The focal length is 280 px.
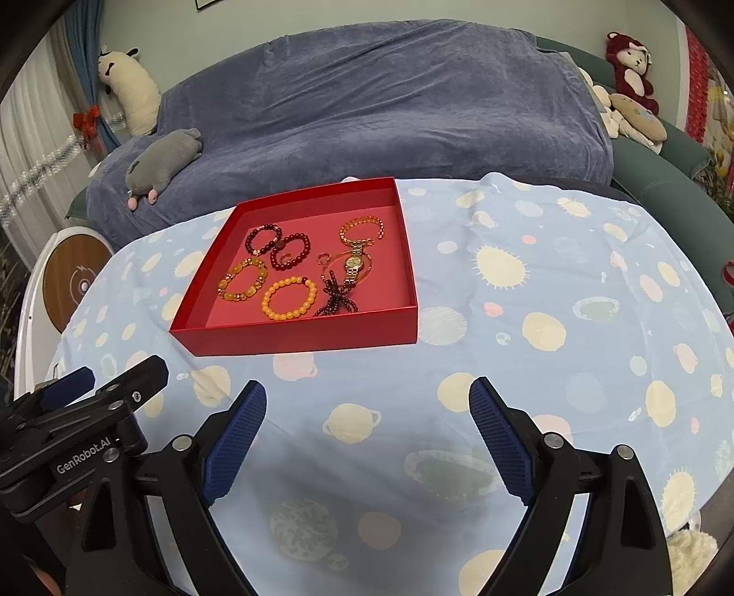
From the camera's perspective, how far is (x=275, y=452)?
0.198 m

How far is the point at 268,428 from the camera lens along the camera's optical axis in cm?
21.2

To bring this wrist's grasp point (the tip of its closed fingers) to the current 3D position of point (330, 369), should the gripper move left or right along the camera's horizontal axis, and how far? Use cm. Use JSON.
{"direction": "left", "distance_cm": 3.4}

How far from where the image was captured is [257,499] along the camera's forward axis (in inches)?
6.79

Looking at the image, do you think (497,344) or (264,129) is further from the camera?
(264,129)

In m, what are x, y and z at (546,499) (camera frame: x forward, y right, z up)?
(0.046, 0.042, -0.045)

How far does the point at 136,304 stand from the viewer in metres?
0.346

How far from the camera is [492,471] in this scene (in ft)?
0.549

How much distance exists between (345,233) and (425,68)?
1.087 metres

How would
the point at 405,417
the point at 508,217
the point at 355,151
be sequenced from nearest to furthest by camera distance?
the point at 405,417 < the point at 508,217 < the point at 355,151

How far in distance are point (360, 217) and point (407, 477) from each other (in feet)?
1.052

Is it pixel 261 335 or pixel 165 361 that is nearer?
pixel 261 335

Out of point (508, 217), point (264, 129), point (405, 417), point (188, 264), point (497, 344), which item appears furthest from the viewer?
point (264, 129)

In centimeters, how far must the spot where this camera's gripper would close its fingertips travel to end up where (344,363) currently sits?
11.8

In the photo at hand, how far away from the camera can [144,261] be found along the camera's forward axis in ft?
1.456

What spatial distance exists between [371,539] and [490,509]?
8.5 centimetres

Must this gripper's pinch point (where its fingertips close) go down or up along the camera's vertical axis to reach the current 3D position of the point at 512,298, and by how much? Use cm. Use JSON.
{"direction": "up", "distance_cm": 4.7}

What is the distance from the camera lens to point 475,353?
0.760ft

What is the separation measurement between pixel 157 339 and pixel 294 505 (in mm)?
275

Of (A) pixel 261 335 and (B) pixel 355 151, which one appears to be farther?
(B) pixel 355 151

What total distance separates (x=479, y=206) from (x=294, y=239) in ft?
0.855

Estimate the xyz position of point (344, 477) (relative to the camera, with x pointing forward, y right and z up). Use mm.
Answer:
(181, -17, -123)

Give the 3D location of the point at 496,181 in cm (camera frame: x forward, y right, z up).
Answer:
(39.6, 20.7, 20.7)

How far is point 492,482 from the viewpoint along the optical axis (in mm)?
161

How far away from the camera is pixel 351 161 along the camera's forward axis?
802mm

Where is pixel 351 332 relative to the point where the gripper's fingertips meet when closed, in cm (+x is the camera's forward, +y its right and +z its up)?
(10.3, -1.5, 1.7)

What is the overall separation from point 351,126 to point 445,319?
0.909 meters
